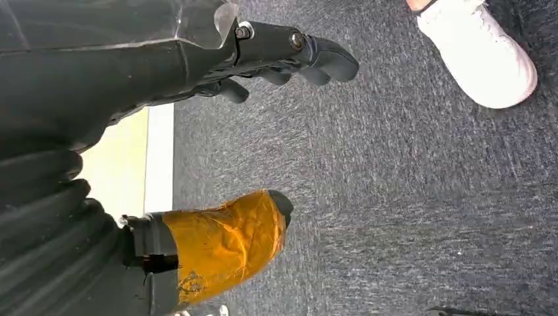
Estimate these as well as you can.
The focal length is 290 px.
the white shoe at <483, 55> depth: 45 cm
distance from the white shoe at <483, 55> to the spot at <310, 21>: 54 cm
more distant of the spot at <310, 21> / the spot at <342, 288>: the spot at <310, 21>
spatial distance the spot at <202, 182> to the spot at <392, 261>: 76 cm
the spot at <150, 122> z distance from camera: 141 cm
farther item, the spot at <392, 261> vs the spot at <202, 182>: the spot at <202, 182>
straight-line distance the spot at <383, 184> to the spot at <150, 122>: 120 cm
